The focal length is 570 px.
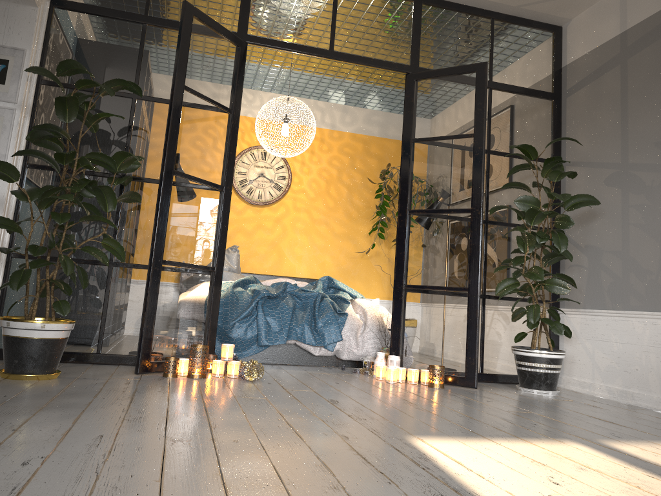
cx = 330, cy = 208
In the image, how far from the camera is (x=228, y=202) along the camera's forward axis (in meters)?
3.95

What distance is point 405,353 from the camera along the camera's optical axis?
161 inches

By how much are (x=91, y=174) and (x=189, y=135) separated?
28.7 inches

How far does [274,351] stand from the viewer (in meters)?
4.41

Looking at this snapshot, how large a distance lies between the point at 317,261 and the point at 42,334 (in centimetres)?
415

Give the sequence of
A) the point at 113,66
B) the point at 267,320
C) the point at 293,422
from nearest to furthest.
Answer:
the point at 293,422
the point at 113,66
the point at 267,320

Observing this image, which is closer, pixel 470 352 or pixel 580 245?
pixel 470 352

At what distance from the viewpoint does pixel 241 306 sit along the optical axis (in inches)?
172

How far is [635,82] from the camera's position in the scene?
158 inches

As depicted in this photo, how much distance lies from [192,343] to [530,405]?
2.08m

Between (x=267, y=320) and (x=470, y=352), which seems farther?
(x=267, y=320)

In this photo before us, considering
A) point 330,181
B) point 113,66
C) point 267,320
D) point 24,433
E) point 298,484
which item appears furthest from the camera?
point 330,181

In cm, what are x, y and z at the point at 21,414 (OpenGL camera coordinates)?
(-113, -75, -209)

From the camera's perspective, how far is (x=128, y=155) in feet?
10.9

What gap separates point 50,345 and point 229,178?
1.58m

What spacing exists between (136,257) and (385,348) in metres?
1.92

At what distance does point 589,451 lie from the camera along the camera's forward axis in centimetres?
222

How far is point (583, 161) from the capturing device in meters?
4.46

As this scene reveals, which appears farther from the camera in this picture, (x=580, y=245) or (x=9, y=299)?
(x=580, y=245)

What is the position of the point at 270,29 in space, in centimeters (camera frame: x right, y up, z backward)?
(-44, 133, -424)

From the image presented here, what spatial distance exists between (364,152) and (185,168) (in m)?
3.82

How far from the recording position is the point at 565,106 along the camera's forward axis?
4.76 metres

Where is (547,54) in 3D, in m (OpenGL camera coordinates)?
(1.85, 1.31, -4.86)
